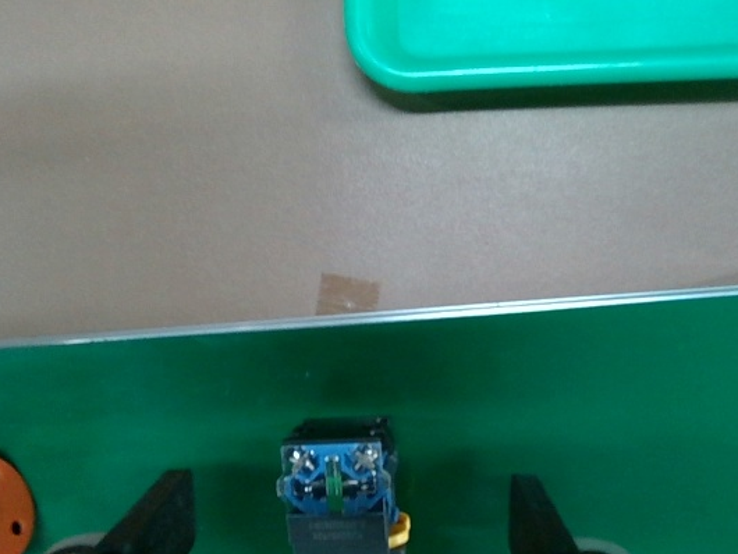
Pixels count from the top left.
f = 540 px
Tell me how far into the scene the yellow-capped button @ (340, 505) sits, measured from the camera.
156 millimeters
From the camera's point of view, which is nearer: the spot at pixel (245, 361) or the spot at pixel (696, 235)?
the spot at pixel (245, 361)
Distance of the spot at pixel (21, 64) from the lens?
279 millimeters
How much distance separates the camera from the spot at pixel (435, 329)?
189 millimeters
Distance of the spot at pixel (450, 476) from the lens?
190 millimeters
